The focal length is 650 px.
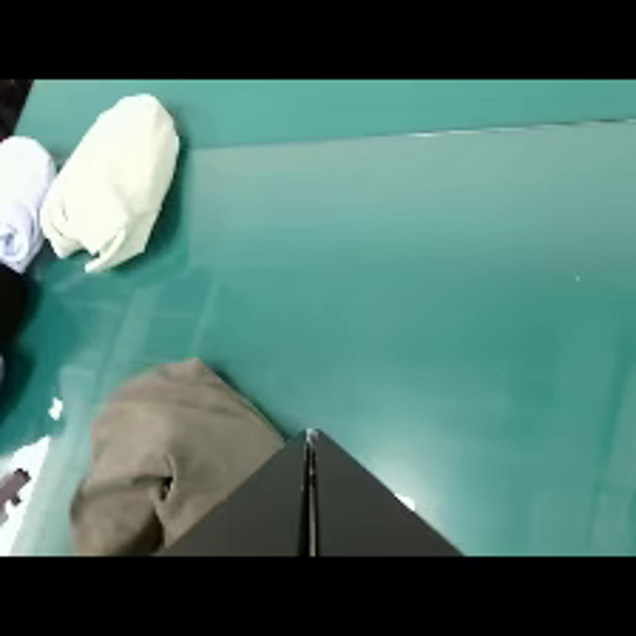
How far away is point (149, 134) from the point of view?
2.403ft

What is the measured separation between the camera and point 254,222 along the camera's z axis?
690 mm

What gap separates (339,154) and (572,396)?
1.104 feet

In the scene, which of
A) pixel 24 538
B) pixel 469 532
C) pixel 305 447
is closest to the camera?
pixel 305 447

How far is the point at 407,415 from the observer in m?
0.541

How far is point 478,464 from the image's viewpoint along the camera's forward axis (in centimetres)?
50.4

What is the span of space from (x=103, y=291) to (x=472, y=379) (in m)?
0.439

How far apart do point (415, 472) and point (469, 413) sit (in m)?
0.064

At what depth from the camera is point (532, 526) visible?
0.474m

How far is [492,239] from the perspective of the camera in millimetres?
564

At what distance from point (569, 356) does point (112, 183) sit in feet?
1.638

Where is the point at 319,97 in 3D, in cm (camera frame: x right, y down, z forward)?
(4.7, -27.8, 70.8)

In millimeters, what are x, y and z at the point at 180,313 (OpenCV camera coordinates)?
(-102, -42, 693)

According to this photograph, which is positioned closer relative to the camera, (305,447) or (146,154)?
(305,447)

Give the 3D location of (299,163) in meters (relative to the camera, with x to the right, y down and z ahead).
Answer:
(0.025, -0.202, 0.689)

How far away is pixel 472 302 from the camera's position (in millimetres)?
552

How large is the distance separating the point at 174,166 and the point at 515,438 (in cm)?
49.3

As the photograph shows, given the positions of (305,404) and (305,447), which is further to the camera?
(305,404)

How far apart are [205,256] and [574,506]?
16.96 inches

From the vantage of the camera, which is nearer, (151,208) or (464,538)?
(464,538)

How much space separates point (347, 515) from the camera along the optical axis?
4.78 inches

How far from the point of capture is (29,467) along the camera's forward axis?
715 millimetres

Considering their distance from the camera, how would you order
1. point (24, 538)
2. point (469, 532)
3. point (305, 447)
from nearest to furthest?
point (305, 447) → point (469, 532) → point (24, 538)
